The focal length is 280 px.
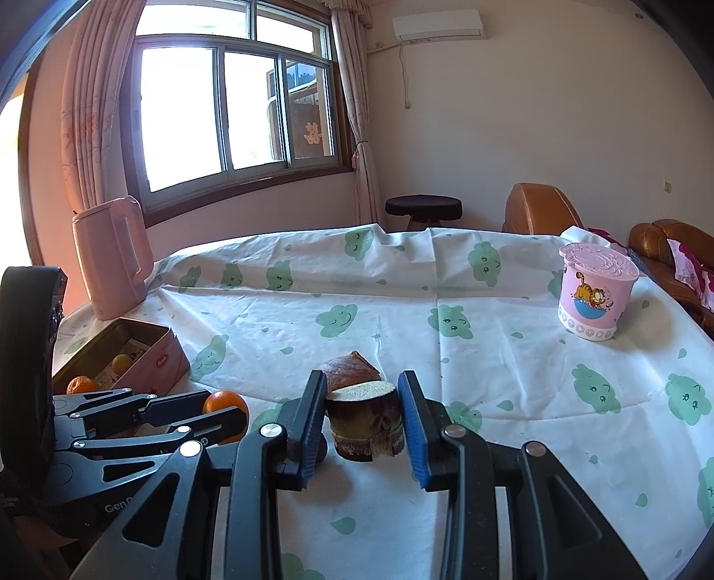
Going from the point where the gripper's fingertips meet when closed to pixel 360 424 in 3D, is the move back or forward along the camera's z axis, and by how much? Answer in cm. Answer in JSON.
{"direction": "back", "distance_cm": 2.8}

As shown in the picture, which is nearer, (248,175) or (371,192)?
(248,175)

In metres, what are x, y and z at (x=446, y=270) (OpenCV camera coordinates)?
(0.109, -0.047, 0.333)

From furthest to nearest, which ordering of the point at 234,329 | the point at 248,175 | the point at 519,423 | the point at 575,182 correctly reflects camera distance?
1. the point at 575,182
2. the point at 248,175
3. the point at 234,329
4. the point at 519,423

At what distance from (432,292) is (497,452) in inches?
10.91

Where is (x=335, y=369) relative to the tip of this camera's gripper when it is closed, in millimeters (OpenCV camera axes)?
(-17, 4, 44)

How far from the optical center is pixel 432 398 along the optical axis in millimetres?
192

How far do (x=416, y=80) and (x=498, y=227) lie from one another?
150.5 centimetres

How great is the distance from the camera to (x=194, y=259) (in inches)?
16.93

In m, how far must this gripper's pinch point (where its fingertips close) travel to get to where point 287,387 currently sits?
0.113

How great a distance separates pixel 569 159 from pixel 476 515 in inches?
98.73

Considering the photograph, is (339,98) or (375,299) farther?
(339,98)

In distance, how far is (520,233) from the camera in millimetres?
1150

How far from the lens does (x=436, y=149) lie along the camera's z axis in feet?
6.593

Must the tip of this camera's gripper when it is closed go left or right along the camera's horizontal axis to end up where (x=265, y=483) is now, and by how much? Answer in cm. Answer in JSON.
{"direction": "left", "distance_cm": 2.5}

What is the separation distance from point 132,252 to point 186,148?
1.083 metres

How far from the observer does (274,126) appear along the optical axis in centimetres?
150.5

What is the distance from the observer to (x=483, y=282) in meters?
0.319

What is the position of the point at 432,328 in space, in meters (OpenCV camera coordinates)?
(0.074, 0.021, 0.272)

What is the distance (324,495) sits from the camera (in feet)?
0.444

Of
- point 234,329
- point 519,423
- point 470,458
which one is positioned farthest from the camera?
point 234,329

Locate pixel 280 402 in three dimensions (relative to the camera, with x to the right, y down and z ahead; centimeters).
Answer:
(-6.4, 7.6, 20.4)

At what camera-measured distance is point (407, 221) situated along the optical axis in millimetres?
2175

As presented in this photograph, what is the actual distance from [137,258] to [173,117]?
112.2 cm

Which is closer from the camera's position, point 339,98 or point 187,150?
point 187,150

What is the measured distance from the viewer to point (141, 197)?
0.861 meters

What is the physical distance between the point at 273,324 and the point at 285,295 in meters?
0.071
